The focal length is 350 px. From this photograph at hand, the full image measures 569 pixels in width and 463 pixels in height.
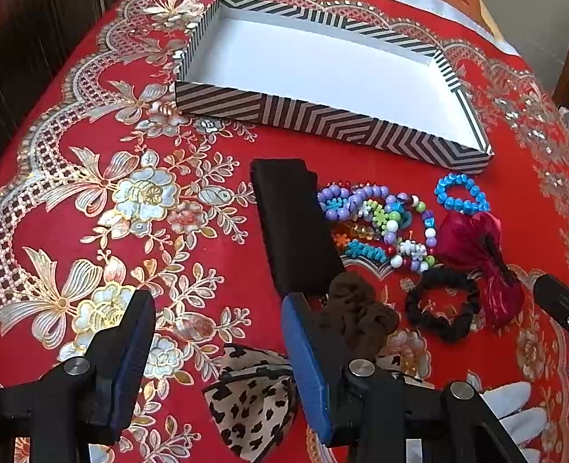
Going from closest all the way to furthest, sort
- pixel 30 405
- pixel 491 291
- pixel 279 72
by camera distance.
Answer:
pixel 30 405
pixel 491 291
pixel 279 72

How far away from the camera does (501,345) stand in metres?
0.250

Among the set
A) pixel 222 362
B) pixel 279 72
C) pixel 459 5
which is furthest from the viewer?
pixel 459 5

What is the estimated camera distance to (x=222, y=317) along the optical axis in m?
0.219

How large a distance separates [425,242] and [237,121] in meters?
0.201

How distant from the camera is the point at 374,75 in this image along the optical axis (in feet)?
1.341

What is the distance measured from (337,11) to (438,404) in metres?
0.527

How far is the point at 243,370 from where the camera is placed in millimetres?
187

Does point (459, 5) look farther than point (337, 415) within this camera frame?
Yes

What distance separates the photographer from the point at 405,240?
27.7 cm

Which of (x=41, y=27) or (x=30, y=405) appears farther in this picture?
(x=41, y=27)

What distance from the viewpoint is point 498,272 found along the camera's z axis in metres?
0.263

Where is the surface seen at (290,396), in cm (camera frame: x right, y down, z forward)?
(0.6, 8.5, 16.8)

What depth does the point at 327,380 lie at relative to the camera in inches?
3.12

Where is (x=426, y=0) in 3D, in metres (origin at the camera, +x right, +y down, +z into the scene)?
(0.274, -0.397, 0.489)

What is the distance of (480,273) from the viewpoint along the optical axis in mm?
279

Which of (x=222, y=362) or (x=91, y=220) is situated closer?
(x=222, y=362)

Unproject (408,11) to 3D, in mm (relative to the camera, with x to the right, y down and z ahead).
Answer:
(231, -363, 485)

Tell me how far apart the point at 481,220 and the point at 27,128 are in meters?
0.435

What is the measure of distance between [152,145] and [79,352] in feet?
0.597

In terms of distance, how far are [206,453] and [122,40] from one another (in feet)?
1.481

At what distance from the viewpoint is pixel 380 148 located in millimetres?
328

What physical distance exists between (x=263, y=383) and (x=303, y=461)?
2.43 inches
